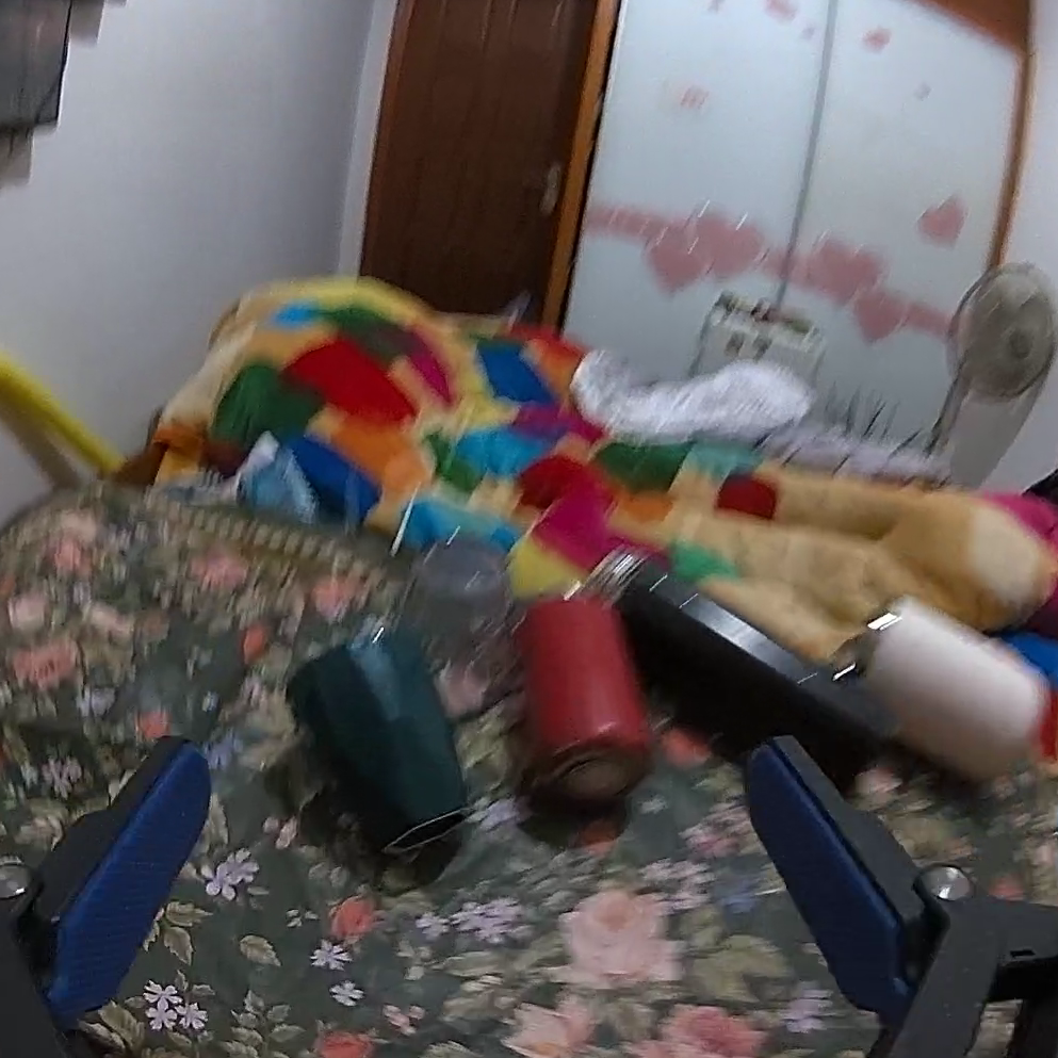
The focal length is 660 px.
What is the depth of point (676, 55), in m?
1.577
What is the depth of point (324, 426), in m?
0.710
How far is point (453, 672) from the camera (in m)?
0.357
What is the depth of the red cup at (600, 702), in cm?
32.7
